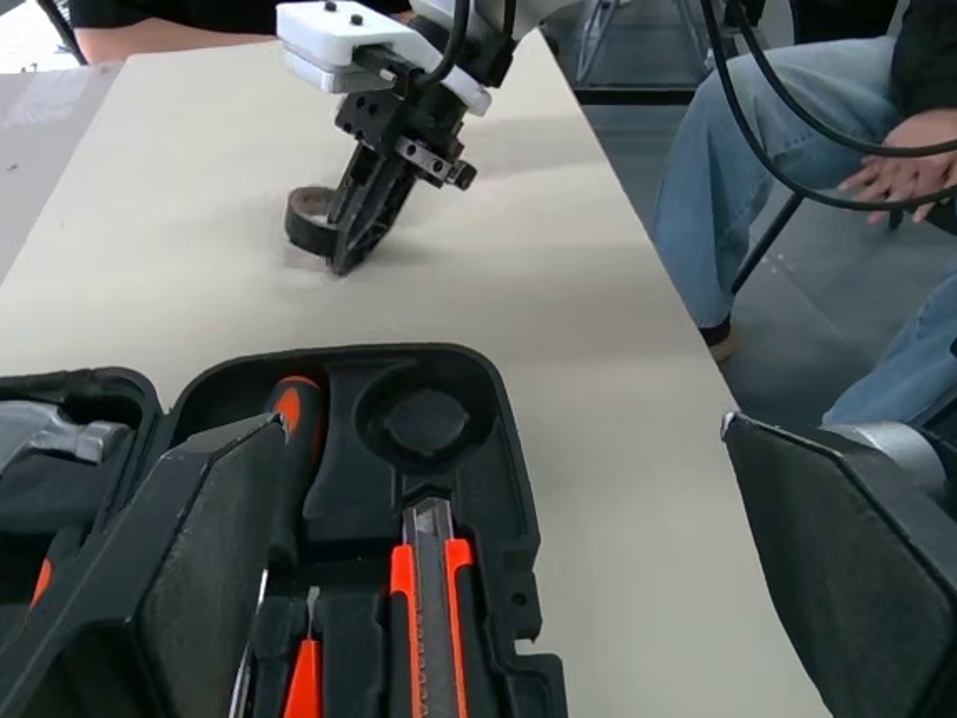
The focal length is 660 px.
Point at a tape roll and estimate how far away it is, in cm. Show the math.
Location: (308, 226)
Edges: (284, 222), (326, 222)
Size in pixels = 326 - 284 = 42 px
True size ≈ 2.3 cm
Distance = focal length * true size / size in pixels = 660 * 2.3 / 42 = 36.1 cm
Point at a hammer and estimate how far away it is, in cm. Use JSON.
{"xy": [14, 429], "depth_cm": 27.7}
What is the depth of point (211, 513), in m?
0.073
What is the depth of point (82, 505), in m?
0.247
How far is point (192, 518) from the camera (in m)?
0.068
